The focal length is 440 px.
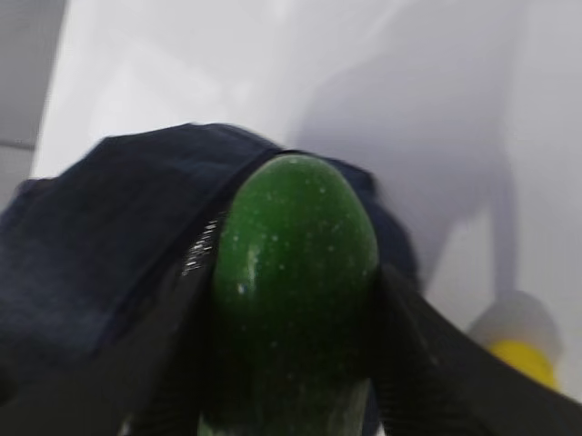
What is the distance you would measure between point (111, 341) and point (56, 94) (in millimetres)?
601

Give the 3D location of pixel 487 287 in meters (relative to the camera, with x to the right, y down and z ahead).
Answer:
(0.122, 0.054, 0.282)

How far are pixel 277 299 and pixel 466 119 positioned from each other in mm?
248

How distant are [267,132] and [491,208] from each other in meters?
0.20

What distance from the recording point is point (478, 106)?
11.60 inches

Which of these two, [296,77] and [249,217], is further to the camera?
[296,77]

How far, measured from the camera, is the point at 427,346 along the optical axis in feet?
0.26

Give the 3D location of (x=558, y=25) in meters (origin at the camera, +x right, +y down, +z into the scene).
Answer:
(0.159, -0.105, 0.269)

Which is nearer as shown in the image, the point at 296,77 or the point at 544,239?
the point at 544,239

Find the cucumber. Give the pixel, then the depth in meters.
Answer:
(296, 246), 0.095 meters

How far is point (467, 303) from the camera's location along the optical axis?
288 millimetres

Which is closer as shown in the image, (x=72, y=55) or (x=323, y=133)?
(x=323, y=133)

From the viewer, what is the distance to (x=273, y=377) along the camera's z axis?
9.7 cm

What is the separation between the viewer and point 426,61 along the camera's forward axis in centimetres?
31.7

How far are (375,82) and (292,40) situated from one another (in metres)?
0.10

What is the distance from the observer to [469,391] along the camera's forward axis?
6.6 centimetres

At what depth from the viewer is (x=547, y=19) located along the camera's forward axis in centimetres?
27.3

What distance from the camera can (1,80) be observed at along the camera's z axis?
77.8cm
